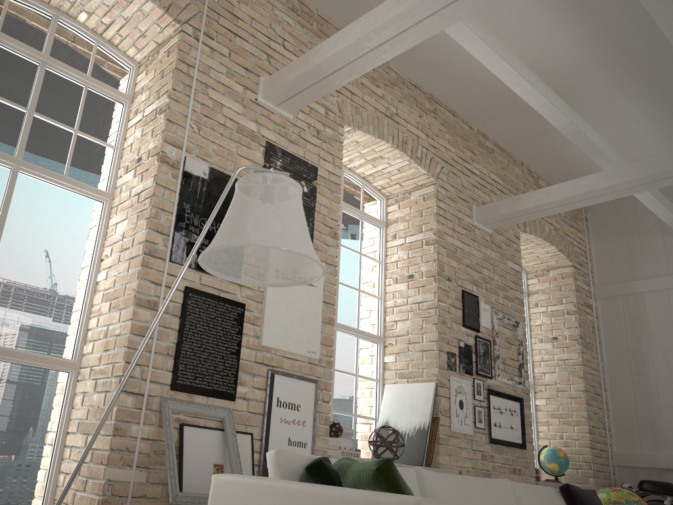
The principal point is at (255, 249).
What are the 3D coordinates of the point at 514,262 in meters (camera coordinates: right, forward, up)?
(3.09, 6.98, -0.16)

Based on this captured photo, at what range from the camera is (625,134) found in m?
6.91

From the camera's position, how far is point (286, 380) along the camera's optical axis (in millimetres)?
4287

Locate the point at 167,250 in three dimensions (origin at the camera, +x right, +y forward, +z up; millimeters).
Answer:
(-585, 3876, -5)

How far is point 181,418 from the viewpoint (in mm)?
3674

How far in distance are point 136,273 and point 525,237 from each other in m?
5.69

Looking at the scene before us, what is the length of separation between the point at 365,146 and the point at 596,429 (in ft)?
16.0

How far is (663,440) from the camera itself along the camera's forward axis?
7259 mm

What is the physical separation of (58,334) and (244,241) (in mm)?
2549

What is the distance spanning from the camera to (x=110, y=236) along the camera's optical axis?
426 cm

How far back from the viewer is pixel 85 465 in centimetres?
351

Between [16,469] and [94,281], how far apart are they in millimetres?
1312

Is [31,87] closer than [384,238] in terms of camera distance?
Yes

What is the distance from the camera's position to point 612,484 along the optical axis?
291 inches

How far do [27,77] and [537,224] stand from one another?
20.8 ft

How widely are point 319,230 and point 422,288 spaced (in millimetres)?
1683

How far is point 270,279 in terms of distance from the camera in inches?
89.8

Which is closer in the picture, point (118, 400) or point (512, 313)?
point (118, 400)

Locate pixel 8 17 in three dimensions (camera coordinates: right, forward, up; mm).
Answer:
(-1792, 4242, 1679)

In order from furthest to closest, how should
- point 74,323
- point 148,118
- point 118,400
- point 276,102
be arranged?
point 276,102 → point 148,118 → point 74,323 → point 118,400

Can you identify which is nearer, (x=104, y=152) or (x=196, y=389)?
(x=196, y=389)

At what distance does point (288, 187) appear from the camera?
2075 millimetres

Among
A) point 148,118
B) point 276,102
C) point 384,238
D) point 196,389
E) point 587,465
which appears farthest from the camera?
point 587,465
